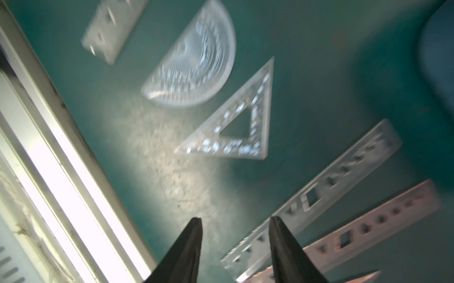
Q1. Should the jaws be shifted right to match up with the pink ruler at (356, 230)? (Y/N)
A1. Y

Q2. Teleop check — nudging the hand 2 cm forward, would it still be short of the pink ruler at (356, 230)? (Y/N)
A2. Y

